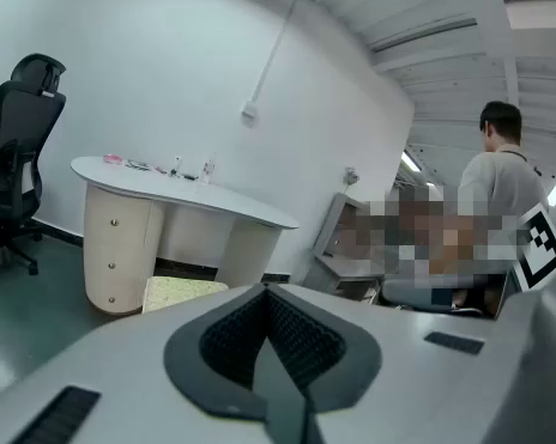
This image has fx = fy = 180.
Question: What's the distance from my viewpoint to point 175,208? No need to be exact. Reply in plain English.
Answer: In this image, the depth of point 175,208 is roughly 43 inches.

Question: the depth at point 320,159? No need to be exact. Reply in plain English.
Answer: Point 320,159 sits 56 inches from the camera.

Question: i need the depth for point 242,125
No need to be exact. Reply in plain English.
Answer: The distance between the camera and point 242,125 comes out to 42 inches.

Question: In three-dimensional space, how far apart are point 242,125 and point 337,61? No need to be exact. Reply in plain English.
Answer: The estimated distance from point 337,61 to point 242,125 is 42 inches.

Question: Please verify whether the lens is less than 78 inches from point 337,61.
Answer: Yes

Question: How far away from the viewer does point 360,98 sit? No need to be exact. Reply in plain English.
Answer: The estimated depth of point 360,98 from the camera is 55 inches.

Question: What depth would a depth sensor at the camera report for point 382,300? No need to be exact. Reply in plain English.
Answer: In camera coordinates, point 382,300 has a depth of 7 inches.

